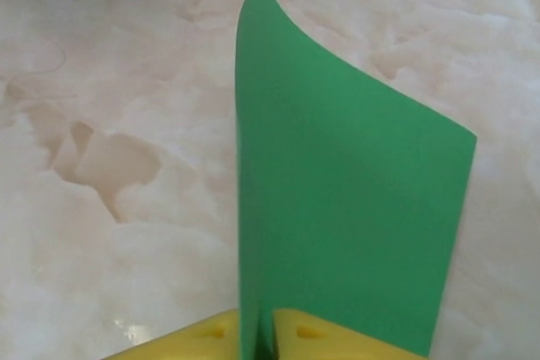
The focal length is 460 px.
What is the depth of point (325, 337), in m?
0.08
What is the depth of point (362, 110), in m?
0.16
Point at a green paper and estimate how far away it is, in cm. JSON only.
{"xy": [355, 171], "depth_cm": 15.0}
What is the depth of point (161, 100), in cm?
16.8
